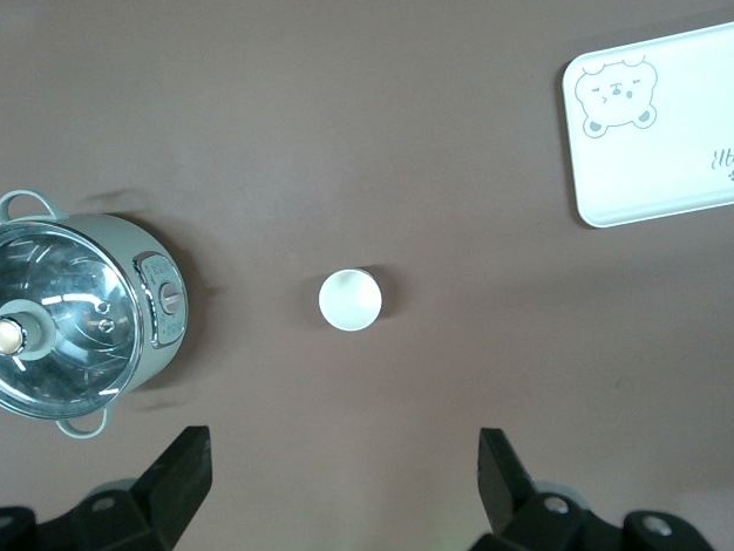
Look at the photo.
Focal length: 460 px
Guess how far the cream tray located at x=663, y=170 is from the lens. Roughly is fine. -> About 23 inches
Could you estimate how far the spot at x=381, y=262 is from the camera? Roughly is fine. -> About 25 inches
Along the viewing direction, how far away is the spot at x=211, y=59? Roughly is fine. -> About 24 inches
distance from camera to the spot at x=191, y=174? Roughly is fine. -> About 25 inches
Guess how far the spot at x=22, y=96 is from the lens. Roughly is fine. -> About 25 inches
what depth is the spot at x=209, y=376 at
Roughly is fine. -> About 27 inches
